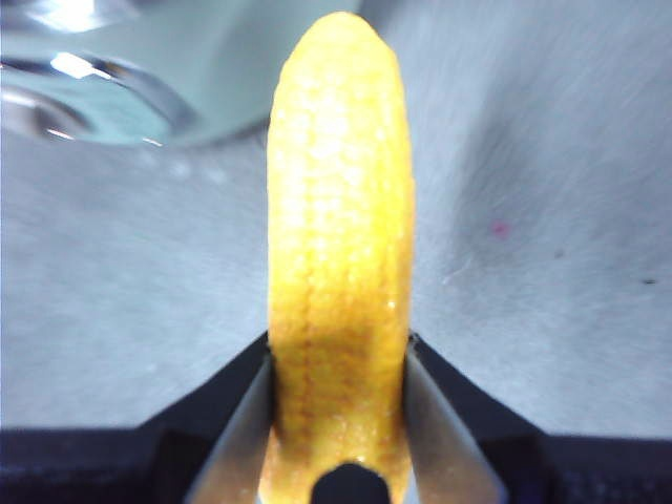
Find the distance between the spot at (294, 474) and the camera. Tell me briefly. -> The camera is 112 mm from the spot at (294, 474).
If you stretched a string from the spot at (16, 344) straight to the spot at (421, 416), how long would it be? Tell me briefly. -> Somewhere around 302 mm.
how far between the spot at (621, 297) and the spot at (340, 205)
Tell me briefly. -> 238 mm or so.
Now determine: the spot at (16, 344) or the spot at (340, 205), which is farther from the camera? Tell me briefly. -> Farther: the spot at (16, 344)
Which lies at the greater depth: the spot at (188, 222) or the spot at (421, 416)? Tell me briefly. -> The spot at (188, 222).
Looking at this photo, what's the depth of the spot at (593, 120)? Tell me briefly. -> Roughly 287 mm from the viewpoint.
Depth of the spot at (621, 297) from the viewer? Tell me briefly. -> I'd estimate 274 mm.
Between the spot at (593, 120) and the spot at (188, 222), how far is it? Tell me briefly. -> 258 mm or so.
